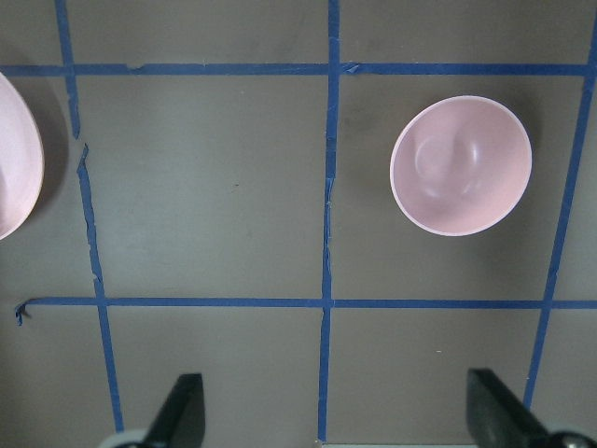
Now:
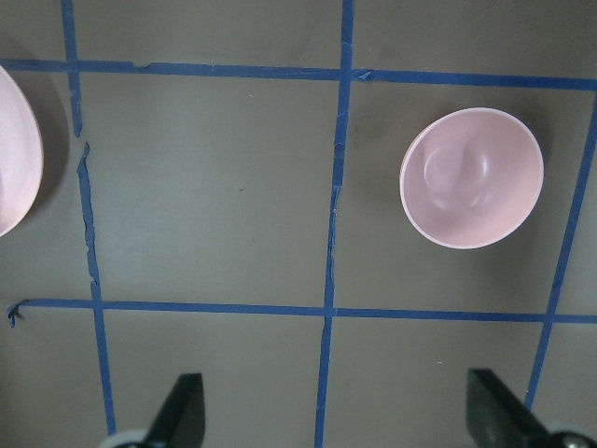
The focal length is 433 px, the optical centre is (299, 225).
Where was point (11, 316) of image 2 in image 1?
[18, 315]
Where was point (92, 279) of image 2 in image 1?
[95, 277]
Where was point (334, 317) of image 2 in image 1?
[332, 309]
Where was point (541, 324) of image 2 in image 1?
[539, 310]
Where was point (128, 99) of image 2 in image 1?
[123, 100]
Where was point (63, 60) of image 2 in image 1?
[60, 64]
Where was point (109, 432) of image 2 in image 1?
[117, 427]
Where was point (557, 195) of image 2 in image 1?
[549, 181]
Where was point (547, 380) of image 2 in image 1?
[547, 366]
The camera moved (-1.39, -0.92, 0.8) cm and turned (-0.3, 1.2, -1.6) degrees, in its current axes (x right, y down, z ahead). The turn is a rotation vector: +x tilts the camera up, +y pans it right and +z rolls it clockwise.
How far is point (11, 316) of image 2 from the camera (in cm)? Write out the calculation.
In image 1: (18, 315)
Lens distortion: small
Corrected for the turn = (18, 315) rotated by (0.3, -1.2, 1.6) degrees = (3, 306)
Disparity in y = 306 - 316 = -10 px
Pixels from centre = 306 - 225 = 81 px
Depth = (focal length * move down - pixels from centre * move ahead) / disparity = (433 * (-0.92) - 81 * 0.8) / (-10) = (-398.36 - 64.8) / (-10) = -463.16 / (-10) = 46.3 cm
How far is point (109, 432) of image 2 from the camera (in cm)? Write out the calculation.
In image 1: (117, 427)
Lens distortion: small
Corrected for the turn = (117, 427) rotated by (0.3, -1.2, 1.6) degrees = (101, 421)
Disparity in y = 421 - 432 = -11 px
Pixels from centre = 421 - 225 = 196 px
Depth = (focal length * move down - pixels from centre * move ahead) / disparity = (433 * (-0.92) - 196 * 0.8) / (-11) = (-398.36 - 156.8) / (-11) = -555.16 / (-11) = 50.5 cm
